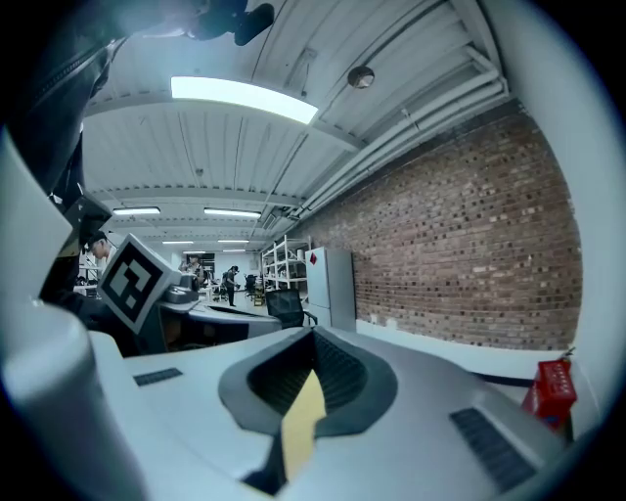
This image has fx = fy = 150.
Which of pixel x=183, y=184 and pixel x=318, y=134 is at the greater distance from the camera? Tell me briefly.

Farther: pixel x=183, y=184

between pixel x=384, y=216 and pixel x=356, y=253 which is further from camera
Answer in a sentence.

Pixel x=356, y=253, it's more distant.

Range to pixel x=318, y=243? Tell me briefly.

Around 3.14 m.

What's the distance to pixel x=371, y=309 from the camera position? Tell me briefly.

Close to 1.96 m.

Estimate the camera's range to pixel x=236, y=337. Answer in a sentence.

The camera is 0.14 m from pixel x=236, y=337.

